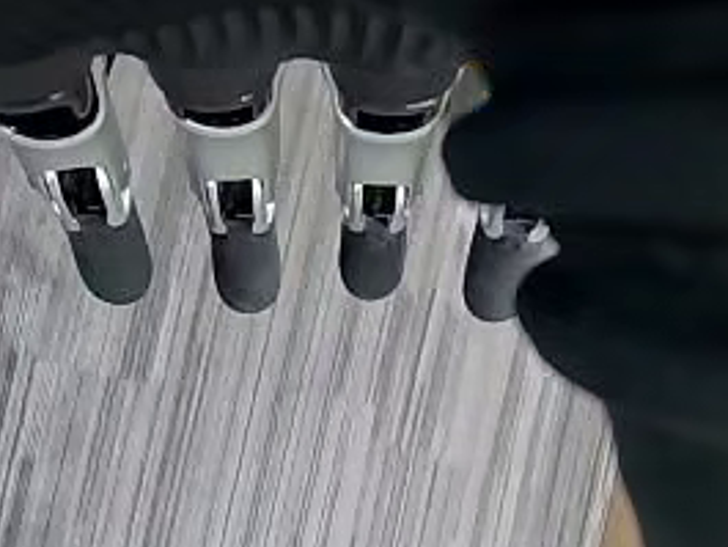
Prompt: What's the z-distance of the surface at (x=449, y=408) from the camera?
Response: The range from the camera to the surface at (x=449, y=408) is 64.4 cm.

Prompt: Which of the two, the surface at (x=226, y=344) or the surface at (x=526, y=141), is further from the camera?
Response: In terms of distance to the camera, between the surface at (x=226, y=344) and the surface at (x=526, y=141) the larger belongs to the surface at (x=226, y=344).

Prompt: What depth would a depth sensor at the camera report for the surface at (x=616, y=12)?
Response: The surface at (x=616, y=12) has a depth from the camera of 5.9 cm.

Prompt: Please report the distance between the lens and the surface at (x=479, y=342).
Response: The surface at (x=479, y=342) has a depth from the camera of 66.5 cm.

Prompt: What distance is the surface at (x=421, y=9) from the camera at?
Response: Along the camera's viewing axis, the surface at (x=421, y=9) is 7.3 cm out.

Prompt: Could you estimate how far the surface at (x=476, y=125) is from the camera?
Response: The z-distance from the camera to the surface at (x=476, y=125) is 7.2 cm.

Prompt: Distance, the surface at (x=616, y=12) to the surface at (x=526, y=141)?
Response: Taking depth into account, the surface at (x=616, y=12) and the surface at (x=526, y=141) are 1.0 cm apart.

